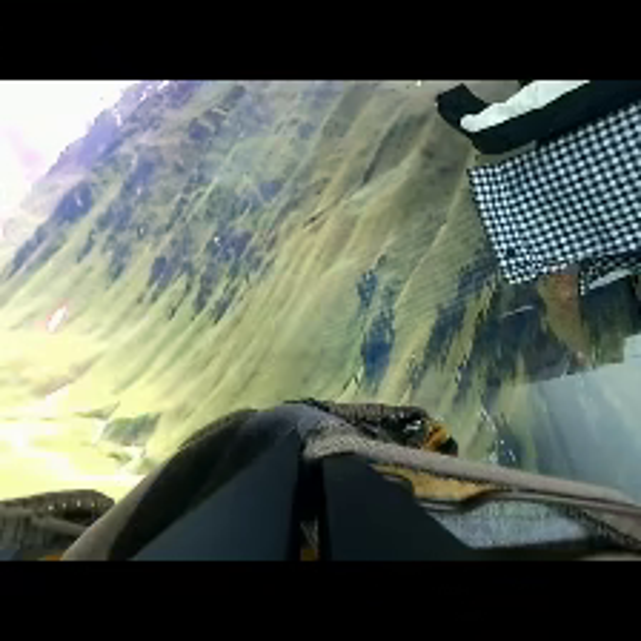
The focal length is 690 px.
**Question:** Who is nearer to the camera, pixel <218, 124> or pixel <198, 387>?
a: pixel <218, 124> b: pixel <198, 387>
**Answer:** b

**Question:** Depth estimate for pixel <610, 382>, please.
a: 1450mm b: 856mm
**Answer:** b

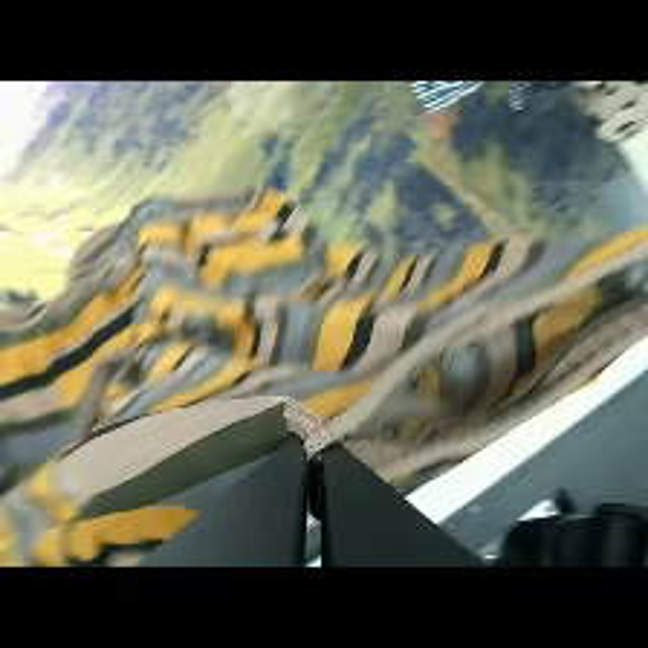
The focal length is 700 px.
**Question:** Depth estimate for pixel <166, 224>, please.
a: 696mm b: 386mm
**Answer:** a

